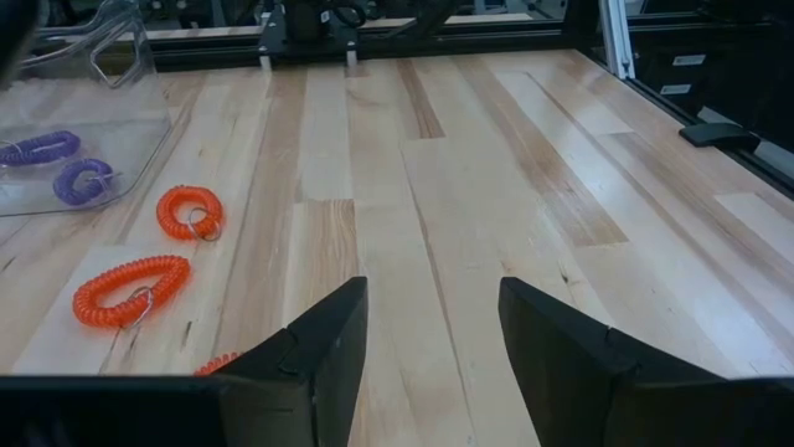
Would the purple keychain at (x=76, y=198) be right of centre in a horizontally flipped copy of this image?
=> Yes.
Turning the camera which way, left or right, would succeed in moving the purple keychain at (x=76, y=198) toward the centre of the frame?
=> Left.
